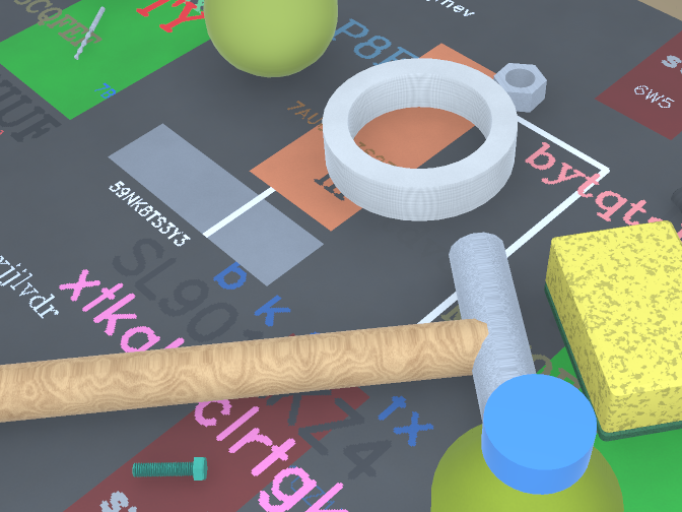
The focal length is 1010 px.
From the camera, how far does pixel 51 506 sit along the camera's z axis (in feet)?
1.377

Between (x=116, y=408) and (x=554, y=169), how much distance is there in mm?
257

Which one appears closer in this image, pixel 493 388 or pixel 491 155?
pixel 493 388

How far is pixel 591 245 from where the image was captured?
1.471 feet

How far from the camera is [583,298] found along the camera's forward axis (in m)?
0.429

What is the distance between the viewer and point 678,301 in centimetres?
42.5

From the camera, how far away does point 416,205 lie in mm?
507

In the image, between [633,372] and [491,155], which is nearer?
[633,372]

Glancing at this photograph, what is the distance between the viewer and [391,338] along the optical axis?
435 millimetres

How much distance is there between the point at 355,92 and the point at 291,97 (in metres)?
0.053

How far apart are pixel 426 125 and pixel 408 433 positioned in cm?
19.8

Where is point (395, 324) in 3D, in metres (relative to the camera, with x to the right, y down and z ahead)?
(0.025, 0.032, 0.472)

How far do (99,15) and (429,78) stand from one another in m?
0.227

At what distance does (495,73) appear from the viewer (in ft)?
1.935

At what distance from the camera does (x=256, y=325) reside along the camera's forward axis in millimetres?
476

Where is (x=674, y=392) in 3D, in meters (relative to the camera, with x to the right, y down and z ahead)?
(0.133, 0.055, 0.403)

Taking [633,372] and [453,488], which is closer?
[453,488]
